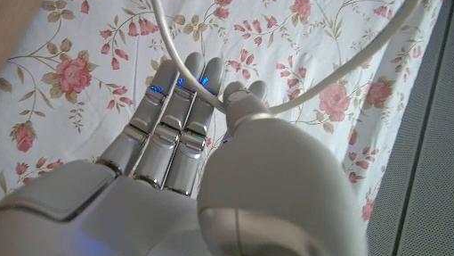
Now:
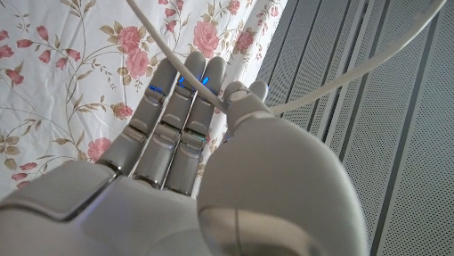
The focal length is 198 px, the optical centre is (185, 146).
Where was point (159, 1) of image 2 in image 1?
[281, 74]
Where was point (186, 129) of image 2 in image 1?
moved
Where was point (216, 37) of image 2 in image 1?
[347, 97]
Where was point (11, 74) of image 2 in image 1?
hidden
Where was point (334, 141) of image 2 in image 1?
out of view
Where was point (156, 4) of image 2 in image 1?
[278, 77]
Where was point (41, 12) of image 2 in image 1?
hidden
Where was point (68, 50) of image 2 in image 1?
hidden
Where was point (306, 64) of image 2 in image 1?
[446, 95]
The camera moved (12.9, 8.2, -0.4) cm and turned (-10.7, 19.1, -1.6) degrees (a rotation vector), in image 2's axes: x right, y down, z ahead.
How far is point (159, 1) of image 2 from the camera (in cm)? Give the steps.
In image 1: (281, 74)
Lens distortion: small, but non-square pixels can throw off triangulation
Estimated depth ≈ 46.0 cm
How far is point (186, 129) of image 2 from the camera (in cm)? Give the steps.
In image 1: it moved, so can't triangulate
Estimated depth ≈ 11.8 cm
